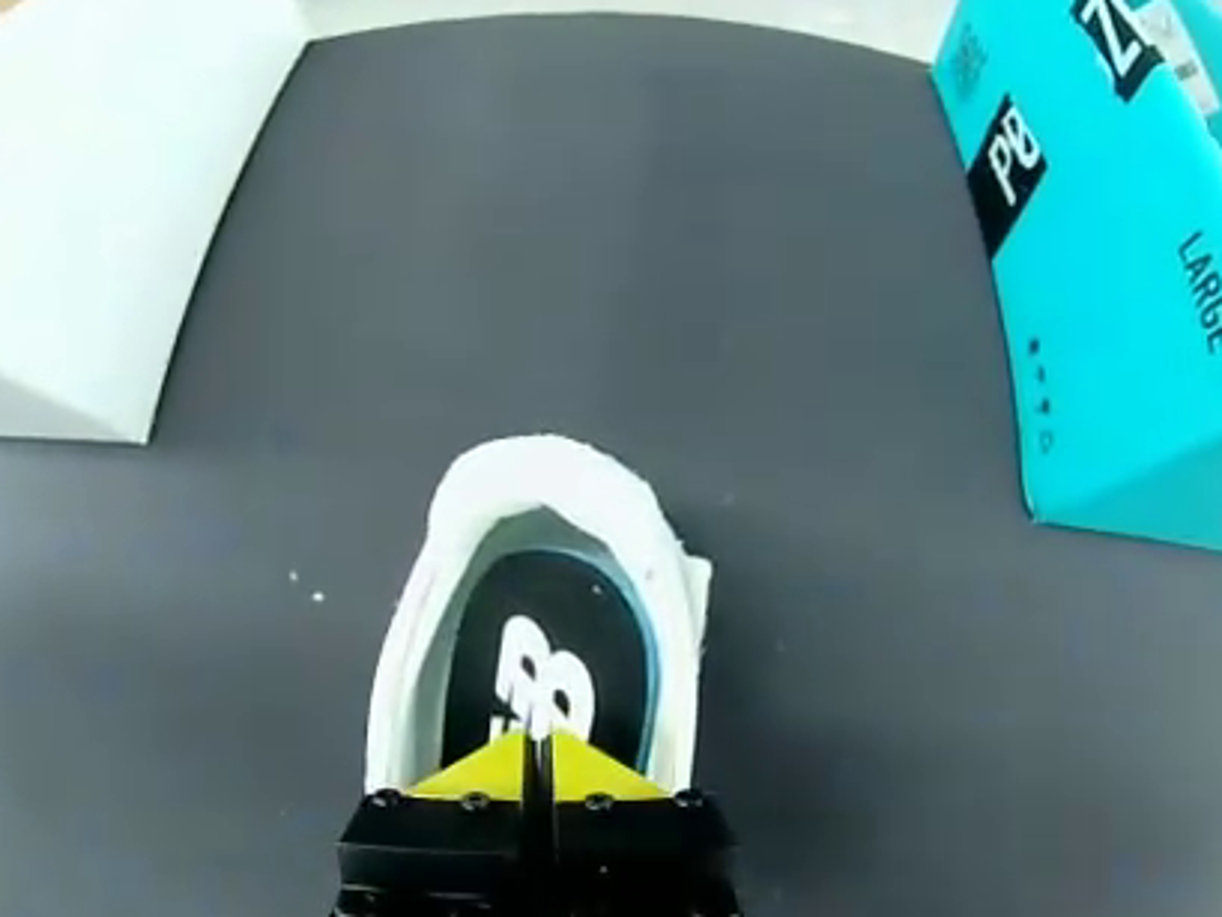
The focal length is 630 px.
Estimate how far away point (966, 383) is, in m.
0.23
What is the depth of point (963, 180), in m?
0.25
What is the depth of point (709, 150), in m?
0.27
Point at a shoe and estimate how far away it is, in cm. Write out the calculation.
Position in the image: (554, 595)
Edges: (399, 607), (700, 635)
Apparent size = sqrt((700 - 399)^2 + (635 - 607)^2) = 302 px
Real size ≈ 7.0 cm
Depth = focal length * real size / apparent size = 630 * 7.0 / 302 = 14.6 cm
